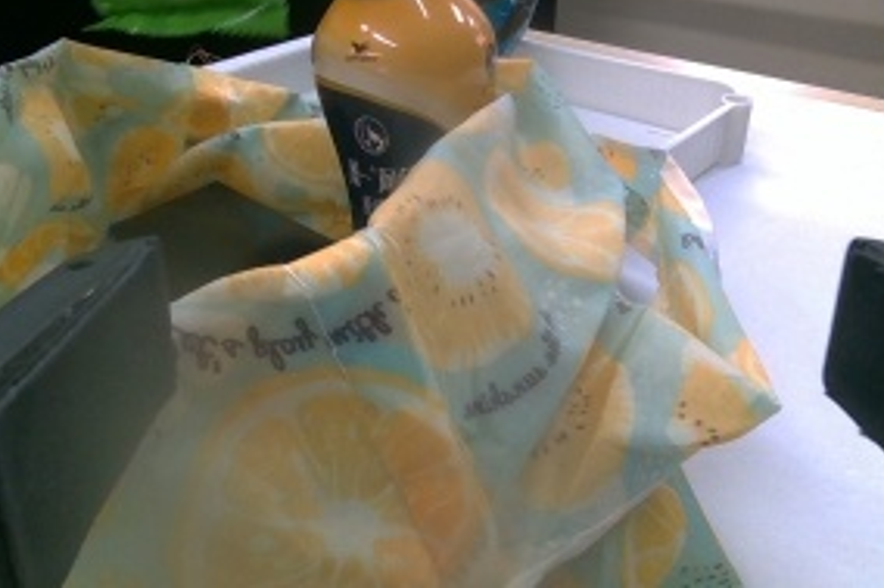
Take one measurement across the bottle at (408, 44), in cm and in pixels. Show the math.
True size ≈ 5.5 cm
Edge pixels: (315, 70), (486, 23)
Size in the image = √((486 - 315)² + (70 - 23)²) = 177 px
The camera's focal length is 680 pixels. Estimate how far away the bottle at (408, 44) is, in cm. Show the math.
Distance from the camera = focal length · true size / size in the image = 680 · 5.5 / 177 = 21.1 cm
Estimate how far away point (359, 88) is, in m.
0.203
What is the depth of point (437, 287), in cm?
12.6
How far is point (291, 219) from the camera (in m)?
0.277
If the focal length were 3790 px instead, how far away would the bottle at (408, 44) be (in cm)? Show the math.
Distance from the camera = focal length · true size / size in the image = 3790 · 5.5 / 177 = 117.8 cm
